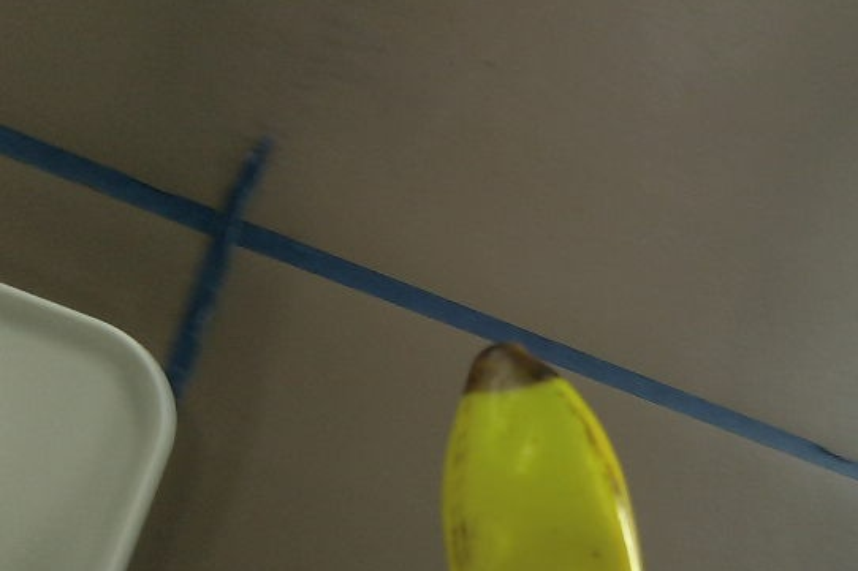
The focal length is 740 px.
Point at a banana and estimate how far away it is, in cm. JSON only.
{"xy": [540, 532], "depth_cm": 11.9}
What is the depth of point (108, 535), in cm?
26.8
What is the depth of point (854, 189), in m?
0.421
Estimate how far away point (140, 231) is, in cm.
27.9
